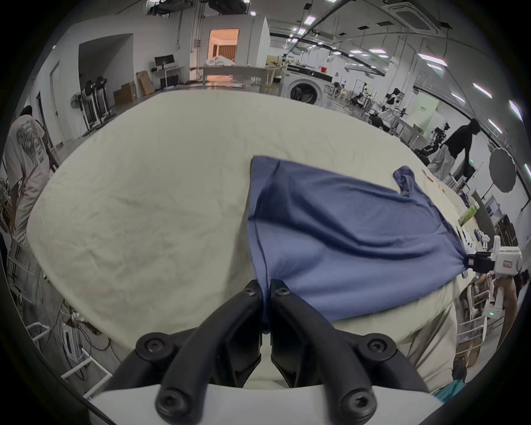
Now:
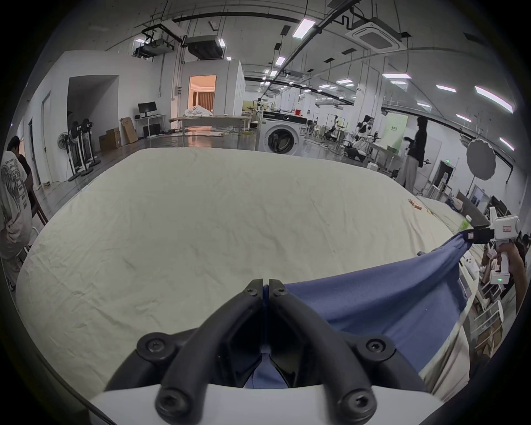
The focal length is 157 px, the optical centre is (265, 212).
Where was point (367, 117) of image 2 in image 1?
[396, 90]
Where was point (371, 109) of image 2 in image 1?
[402, 84]
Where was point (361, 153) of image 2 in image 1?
[386, 124]
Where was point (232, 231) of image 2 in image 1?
[249, 143]
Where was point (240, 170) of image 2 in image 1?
[260, 107]
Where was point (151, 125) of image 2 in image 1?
[168, 77]
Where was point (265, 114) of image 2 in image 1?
[289, 67]
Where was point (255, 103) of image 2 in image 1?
[280, 58]
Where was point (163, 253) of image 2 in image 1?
[185, 153]
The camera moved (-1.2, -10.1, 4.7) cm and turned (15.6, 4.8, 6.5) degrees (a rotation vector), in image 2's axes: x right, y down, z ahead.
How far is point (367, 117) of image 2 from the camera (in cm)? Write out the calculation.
Same point in image 1: (396, 90)
Lens distortion: too large to triangulate
Estimated depth ~ 359.1 cm
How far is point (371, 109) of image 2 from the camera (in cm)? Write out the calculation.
Same point in image 1: (402, 84)
Lens distortion: too large to triangulate
Estimated depth ~ 479.9 cm
